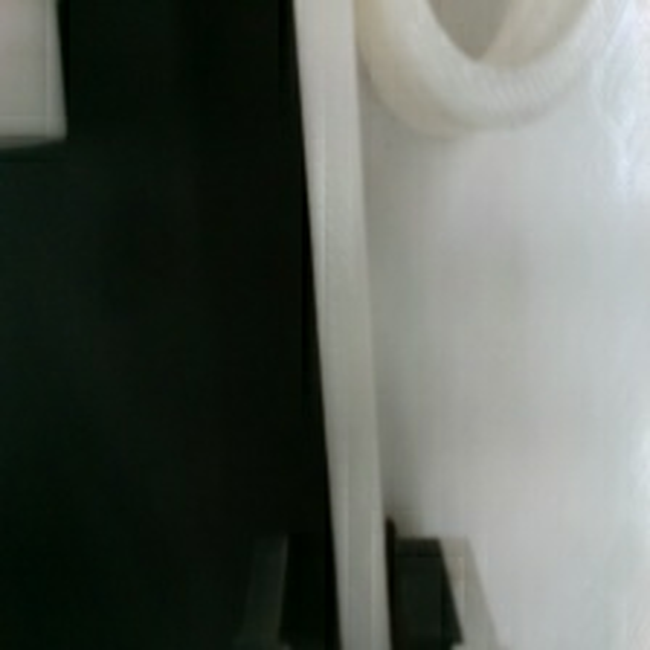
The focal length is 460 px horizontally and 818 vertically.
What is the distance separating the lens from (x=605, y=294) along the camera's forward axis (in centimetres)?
9.0

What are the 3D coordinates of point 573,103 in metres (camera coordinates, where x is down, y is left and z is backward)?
(-0.023, -0.045, -0.086)

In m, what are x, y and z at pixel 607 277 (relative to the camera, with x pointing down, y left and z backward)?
(-0.005, -0.054, -0.089)

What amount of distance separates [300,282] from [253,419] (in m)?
0.02

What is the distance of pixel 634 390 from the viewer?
0.09m

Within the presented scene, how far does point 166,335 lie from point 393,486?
2.08 inches

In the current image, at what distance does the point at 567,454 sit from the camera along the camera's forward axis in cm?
9.3

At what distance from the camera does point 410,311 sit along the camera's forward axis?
0.333ft

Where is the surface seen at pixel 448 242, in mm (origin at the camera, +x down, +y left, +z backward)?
(-10, -26, -100)

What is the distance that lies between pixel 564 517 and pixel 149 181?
90 millimetres

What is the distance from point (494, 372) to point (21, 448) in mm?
95

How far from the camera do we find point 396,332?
102 mm

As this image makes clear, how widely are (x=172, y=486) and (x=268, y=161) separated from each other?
0.04 meters

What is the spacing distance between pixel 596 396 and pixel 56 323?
0.345 feet

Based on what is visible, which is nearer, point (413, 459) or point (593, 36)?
point (593, 36)

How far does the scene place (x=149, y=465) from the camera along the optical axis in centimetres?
9.0

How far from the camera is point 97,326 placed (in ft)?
0.29

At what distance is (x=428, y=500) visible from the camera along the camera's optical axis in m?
0.11

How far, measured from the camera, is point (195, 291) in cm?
8.6
